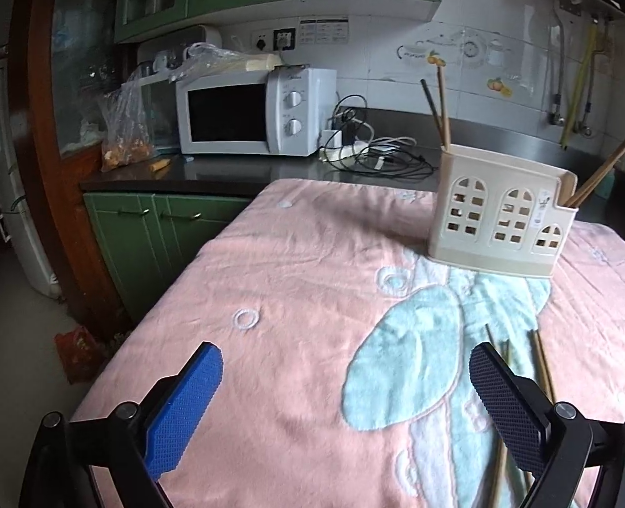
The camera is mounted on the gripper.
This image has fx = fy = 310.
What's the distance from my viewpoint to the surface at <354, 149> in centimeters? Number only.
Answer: 84.5
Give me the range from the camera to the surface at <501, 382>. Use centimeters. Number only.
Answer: 7.8
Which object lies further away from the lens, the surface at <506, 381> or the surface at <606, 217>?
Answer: surface at <606, 217>
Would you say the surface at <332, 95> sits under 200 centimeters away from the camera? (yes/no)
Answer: yes
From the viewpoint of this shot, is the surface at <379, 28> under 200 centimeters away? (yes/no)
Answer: yes
